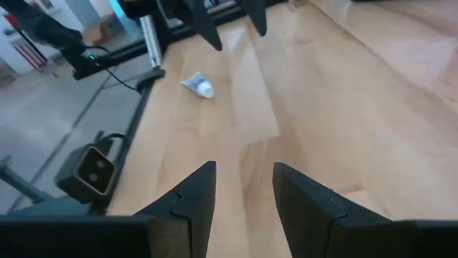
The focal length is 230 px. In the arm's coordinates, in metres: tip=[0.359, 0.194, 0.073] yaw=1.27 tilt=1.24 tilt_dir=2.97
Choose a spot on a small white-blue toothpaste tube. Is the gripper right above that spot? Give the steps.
Small white-blue toothpaste tube: pixel (198, 85)
Where the gripper would land: (284, 242)
Error right in the picture ≈ -0.078 m
Error up in the picture ≈ 0.222 m
Picture right, in the arm's axes = (cos(yaw), sin(yaw)) = (cos(1.27), sin(1.27)) = (0.296, 0.955)
Picture up, in the arm's axes = (-sin(yaw), cos(yaw)) = (-0.955, 0.296)
Move = error right × picture right + error up × picture up = -0.078 × (0.296, 0.955) + 0.222 × (-0.955, 0.296) = (-0.235, -0.009) m
New position = tip + move = (0.359, 0.194) + (-0.235, -0.009) = (0.124, 0.185) m
Distance to move = √((-0.235)² + (-0.009)²) = 0.235 m
Lined up (within 0.02 m)? 0.235 ≥ 0.02, so no
